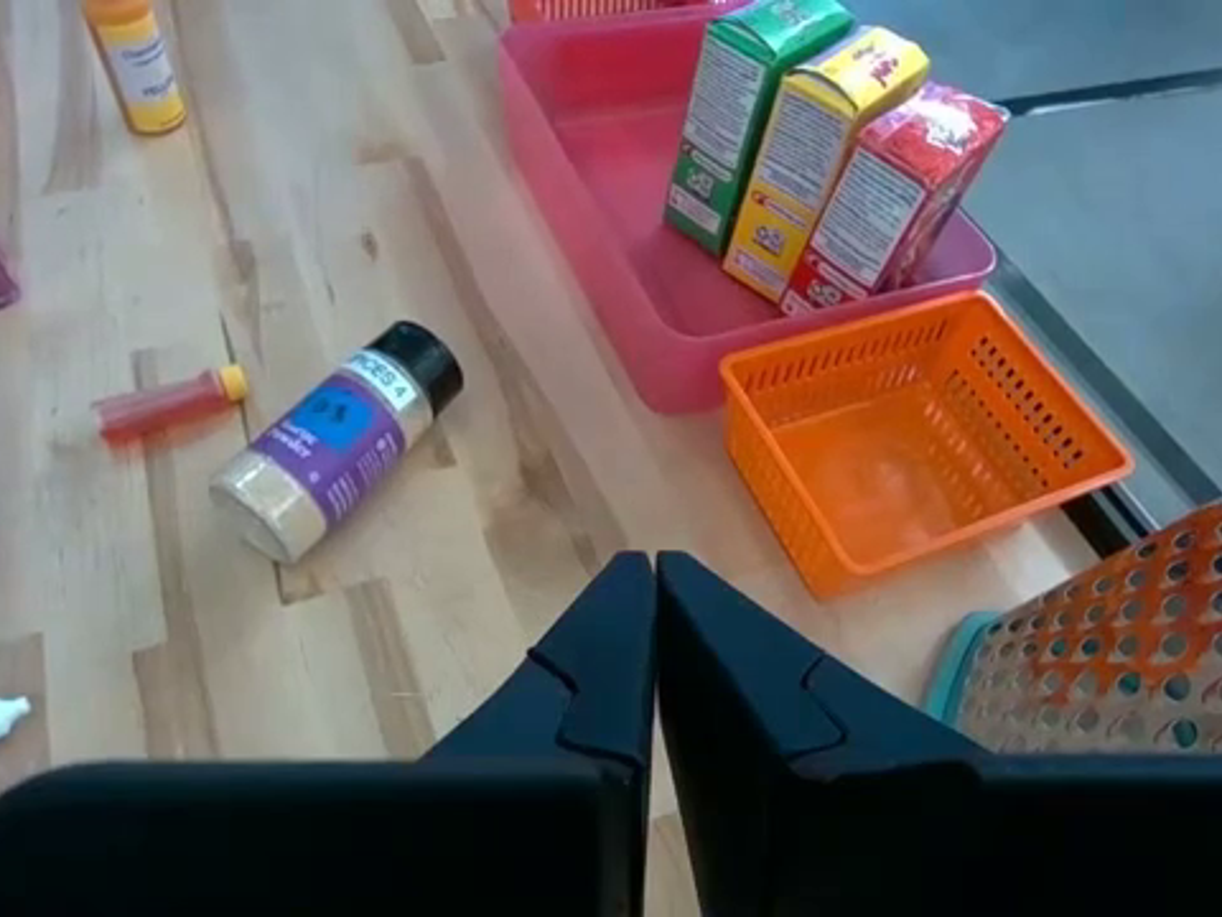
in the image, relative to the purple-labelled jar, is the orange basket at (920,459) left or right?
right
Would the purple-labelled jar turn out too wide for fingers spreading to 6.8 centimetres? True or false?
False.
